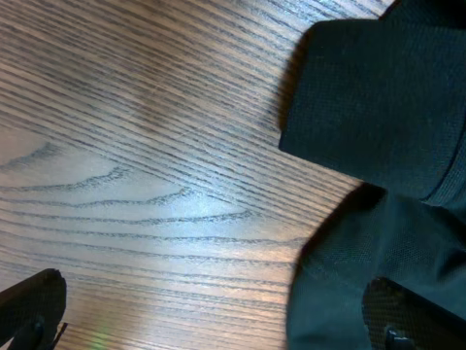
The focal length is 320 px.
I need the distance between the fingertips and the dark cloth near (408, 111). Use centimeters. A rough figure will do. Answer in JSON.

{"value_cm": 9}

